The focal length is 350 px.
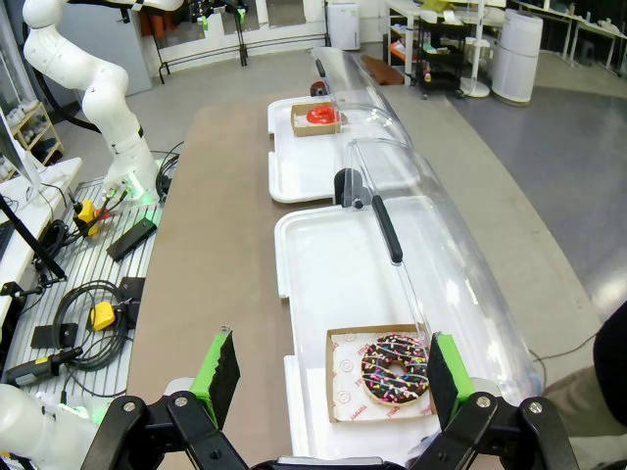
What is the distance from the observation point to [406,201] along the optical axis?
0.419m

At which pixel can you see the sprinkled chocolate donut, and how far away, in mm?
[397, 371], 417 mm

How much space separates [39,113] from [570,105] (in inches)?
209.43

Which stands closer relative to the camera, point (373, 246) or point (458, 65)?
point (373, 246)

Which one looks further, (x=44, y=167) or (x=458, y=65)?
(x=458, y=65)

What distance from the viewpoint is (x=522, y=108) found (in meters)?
2.699

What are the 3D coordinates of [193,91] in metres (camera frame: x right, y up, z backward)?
(-1.229, 1.531, -3.253)

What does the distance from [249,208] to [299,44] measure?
12.541 ft

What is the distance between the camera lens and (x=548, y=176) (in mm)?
2051

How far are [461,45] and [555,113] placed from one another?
3.598 feet

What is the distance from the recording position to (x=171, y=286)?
0.591m

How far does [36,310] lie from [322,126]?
911mm

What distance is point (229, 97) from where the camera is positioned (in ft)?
9.928

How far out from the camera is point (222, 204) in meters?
0.725

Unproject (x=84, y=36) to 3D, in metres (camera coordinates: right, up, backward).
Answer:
(-2.484, 2.223, -2.798)

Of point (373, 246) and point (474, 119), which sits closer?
point (373, 246)

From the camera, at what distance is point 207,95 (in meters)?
3.133

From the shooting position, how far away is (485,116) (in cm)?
259.2
